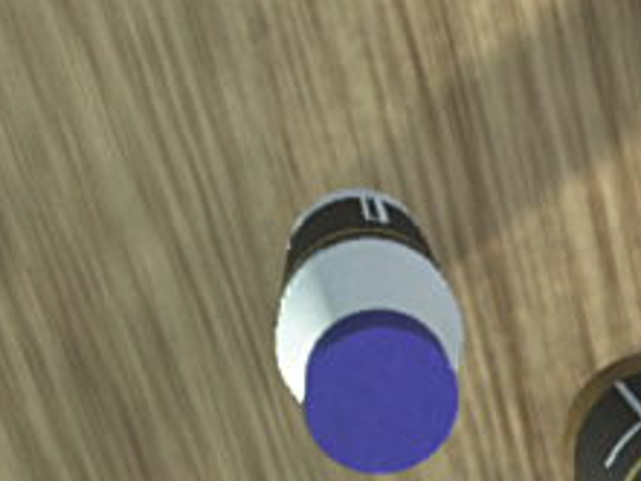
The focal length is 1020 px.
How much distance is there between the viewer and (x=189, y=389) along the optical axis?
1.067ft

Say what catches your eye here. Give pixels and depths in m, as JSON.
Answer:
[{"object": "bottle", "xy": [375, 337], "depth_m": 0.193}]

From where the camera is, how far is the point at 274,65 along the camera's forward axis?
11.98 inches

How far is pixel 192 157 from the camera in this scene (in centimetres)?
31.0

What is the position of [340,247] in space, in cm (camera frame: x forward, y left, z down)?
(23.6, -0.5, 0.2)

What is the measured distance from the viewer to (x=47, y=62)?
0.998ft

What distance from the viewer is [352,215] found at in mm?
269

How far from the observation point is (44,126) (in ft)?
1.01

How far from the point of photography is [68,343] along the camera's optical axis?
0.32m

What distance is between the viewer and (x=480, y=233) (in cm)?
31.5
